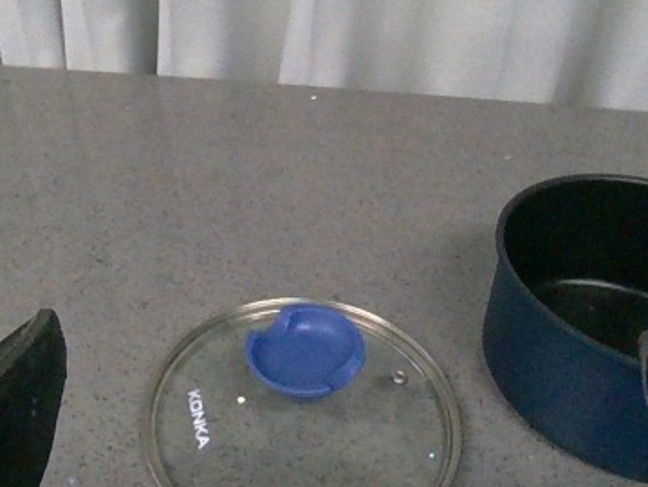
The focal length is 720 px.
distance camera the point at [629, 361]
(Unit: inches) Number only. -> 13.1
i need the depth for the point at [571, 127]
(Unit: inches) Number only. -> 27.4
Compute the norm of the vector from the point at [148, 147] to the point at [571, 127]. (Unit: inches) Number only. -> 15.7
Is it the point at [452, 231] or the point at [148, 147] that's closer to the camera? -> point at [452, 231]
